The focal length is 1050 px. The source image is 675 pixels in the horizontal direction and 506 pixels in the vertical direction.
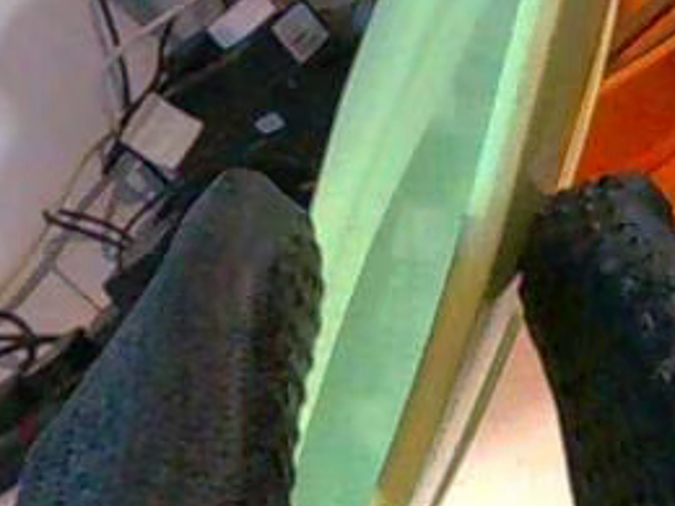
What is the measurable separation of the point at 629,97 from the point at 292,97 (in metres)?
0.40

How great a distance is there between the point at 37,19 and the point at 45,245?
19.5 cm

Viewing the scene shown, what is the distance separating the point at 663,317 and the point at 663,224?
1.4cm

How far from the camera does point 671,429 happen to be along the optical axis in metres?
0.07

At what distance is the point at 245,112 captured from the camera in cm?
73.7

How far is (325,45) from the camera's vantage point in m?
0.74

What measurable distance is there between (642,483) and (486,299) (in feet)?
0.09

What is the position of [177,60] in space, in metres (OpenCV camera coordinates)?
(-0.121, -0.146, 0.775)

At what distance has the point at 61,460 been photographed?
2.74 inches

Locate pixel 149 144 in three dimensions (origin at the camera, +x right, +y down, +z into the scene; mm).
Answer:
(-136, -80, 746)

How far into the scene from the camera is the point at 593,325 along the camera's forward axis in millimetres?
85

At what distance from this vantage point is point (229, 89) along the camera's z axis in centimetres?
73.9

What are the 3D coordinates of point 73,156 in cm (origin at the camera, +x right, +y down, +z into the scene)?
(-22.1, -8.2, 86.6)

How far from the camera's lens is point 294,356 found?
0.08m

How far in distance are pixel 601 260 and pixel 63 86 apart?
83.8 centimetres

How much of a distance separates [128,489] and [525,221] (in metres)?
0.05

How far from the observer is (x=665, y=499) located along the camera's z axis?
7.1cm

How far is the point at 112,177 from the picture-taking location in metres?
0.85
